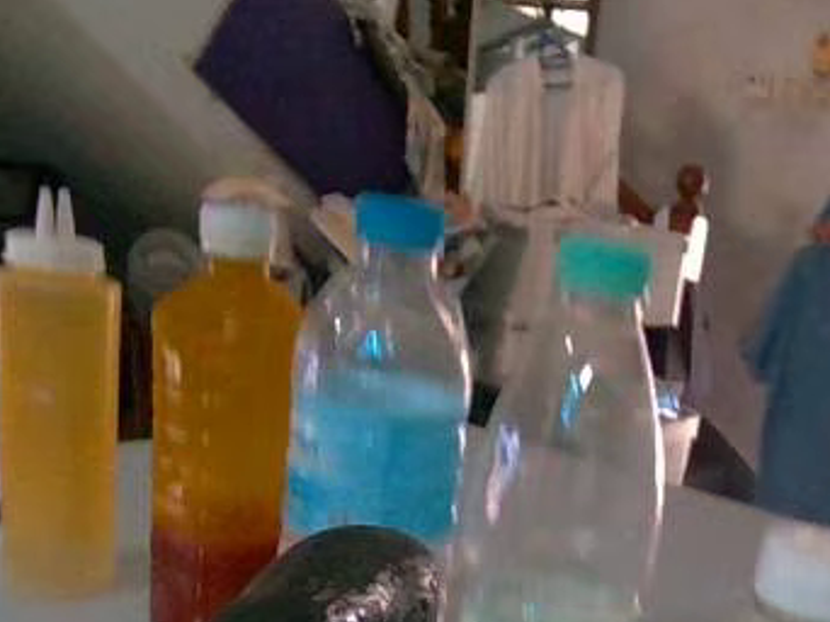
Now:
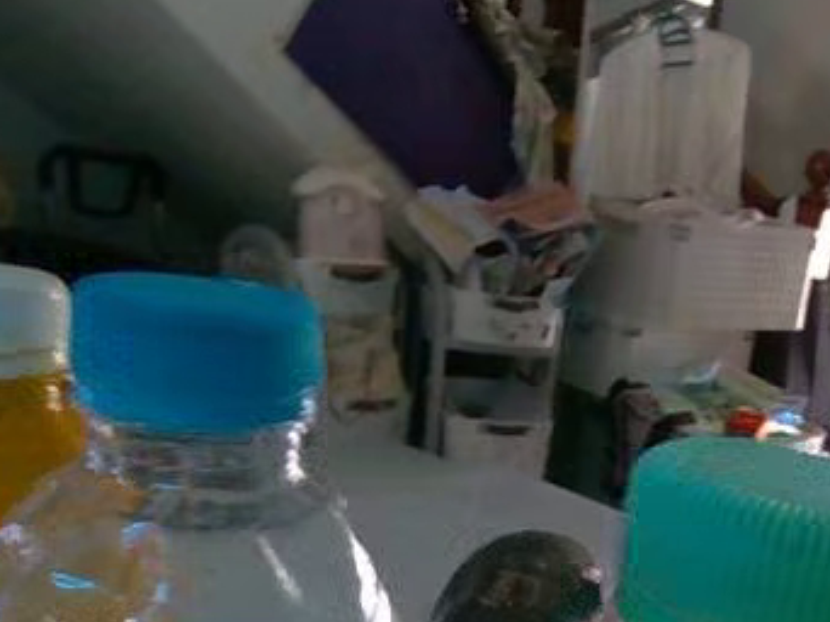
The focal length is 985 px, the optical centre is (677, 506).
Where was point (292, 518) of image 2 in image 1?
[437, 305]
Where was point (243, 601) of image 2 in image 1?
[423, 335]
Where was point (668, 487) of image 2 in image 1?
[604, 252]
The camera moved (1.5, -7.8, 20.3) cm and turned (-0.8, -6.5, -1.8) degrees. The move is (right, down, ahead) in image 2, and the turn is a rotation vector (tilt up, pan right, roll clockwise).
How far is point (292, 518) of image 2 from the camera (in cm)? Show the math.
Same point in image 1: (437, 305)
Lens distortion: small
With the camera's turn undone = (437, 305) rotated by (0.8, 6.5, 1.8) degrees = (559, 289)
Shift in x = 559 - 292 = 267 px
Pixels from centre = 559 - 677 = -118 px
Depth = (focal length · move right - pixels from centre · move ahead) / shift = (985 · 1.5 - (-118) · 20.3) / 267 = (1477.5 - (-2395.4)) / 267 = 3872.9 / 267 = 14.5 cm
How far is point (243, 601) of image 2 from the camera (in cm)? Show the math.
Same point in image 1: (423, 335)
Lens distortion: small
With the camera's turn undone = (423, 335) rotated by (0.8, 6.5, 1.8) degrees = (544, 319)
Shift in x = 544 - 243 = 301 px
Pixels from centre = 544 - 677 = -133 px
Depth = (focal length · move right - pixels from centre · move ahead) / shift = (985 · 1.5 - (-133) · 20.3) / 301 = (1477.5 - (-2699.9)) / 301 = 4177.4 / 301 = 13.9 cm
